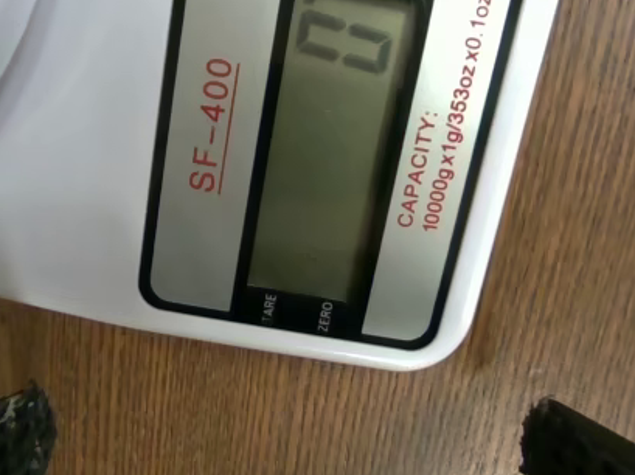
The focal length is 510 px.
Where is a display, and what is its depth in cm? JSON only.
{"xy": [350, 27], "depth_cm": 8.3}
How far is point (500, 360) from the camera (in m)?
0.110
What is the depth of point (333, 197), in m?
0.089
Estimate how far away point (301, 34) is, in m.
0.083
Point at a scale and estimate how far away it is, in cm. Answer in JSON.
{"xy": [188, 151], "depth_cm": 8.7}
